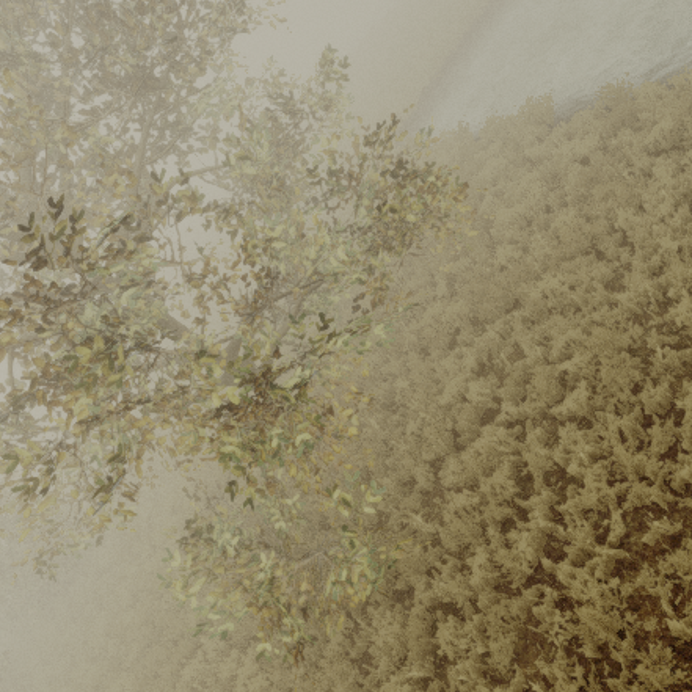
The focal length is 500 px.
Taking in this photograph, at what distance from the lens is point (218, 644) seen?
9576 mm

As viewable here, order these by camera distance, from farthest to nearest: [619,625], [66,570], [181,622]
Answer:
[66,570], [181,622], [619,625]

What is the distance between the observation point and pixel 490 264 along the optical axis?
10.9 m

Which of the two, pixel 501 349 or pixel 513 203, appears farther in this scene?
pixel 513 203

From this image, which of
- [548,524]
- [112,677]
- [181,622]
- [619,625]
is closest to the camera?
[619,625]

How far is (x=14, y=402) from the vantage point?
5639mm

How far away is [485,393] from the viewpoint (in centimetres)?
854

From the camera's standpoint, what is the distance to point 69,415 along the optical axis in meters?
5.18

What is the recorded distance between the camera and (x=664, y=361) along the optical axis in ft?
21.6

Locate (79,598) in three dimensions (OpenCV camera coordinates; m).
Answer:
(-8.40, 8.02, 15.57)

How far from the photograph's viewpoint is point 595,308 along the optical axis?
8.26 meters

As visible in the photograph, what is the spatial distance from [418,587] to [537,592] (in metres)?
1.77

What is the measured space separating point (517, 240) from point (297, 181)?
4797mm

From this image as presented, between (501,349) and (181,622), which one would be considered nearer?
(501,349)

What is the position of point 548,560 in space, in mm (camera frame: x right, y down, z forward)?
(2522, 2682, 6036)

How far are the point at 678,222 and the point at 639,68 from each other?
20.3 feet

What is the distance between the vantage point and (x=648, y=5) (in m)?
13.3

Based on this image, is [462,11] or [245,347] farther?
[462,11]

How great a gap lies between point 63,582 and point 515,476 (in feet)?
59.2

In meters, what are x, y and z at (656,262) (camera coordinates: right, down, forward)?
(4.76, -1.25, 7.67)

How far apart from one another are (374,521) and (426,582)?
1.80m

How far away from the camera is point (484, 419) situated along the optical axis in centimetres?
858

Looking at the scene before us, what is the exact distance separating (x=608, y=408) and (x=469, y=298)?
13.9 ft
